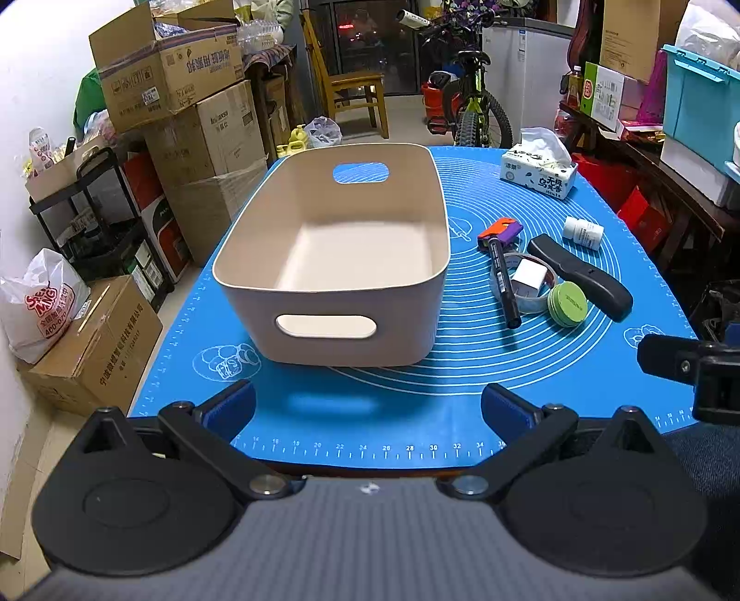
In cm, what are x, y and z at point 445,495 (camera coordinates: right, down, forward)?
(1.4, 3.6, 5.6)

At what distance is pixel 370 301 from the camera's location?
25.2 centimetres

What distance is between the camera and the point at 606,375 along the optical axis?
0.294m

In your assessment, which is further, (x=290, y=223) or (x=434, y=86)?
(x=434, y=86)

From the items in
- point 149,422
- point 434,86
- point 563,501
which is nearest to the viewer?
point 563,501

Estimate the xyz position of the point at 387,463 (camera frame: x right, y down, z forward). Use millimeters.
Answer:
(13, 135, 265)

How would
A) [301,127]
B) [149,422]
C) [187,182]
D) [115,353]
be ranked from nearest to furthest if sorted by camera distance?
[149,422] < [115,353] < [187,182] < [301,127]

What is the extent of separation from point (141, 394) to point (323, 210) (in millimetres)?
369

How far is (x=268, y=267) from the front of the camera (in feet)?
1.305

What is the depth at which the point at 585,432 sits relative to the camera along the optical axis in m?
0.079

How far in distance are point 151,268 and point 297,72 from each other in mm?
1580

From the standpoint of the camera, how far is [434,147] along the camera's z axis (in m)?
0.738

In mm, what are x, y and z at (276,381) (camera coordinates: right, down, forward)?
(-96, 81, 333)

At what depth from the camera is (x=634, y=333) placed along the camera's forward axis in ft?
1.068

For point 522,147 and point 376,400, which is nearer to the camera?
point 376,400

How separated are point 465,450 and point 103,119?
132.5cm

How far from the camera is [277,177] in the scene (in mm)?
421

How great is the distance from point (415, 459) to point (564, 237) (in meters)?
0.398

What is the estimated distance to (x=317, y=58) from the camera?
1.675 metres

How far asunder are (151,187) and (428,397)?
3.903 feet

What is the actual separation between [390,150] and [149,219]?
100.2cm

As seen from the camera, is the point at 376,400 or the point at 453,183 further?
the point at 453,183

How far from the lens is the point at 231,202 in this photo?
42.90 inches
